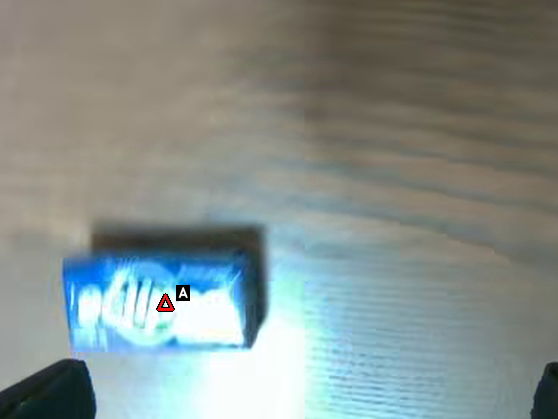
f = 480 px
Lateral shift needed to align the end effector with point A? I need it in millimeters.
Left by 56 mm.

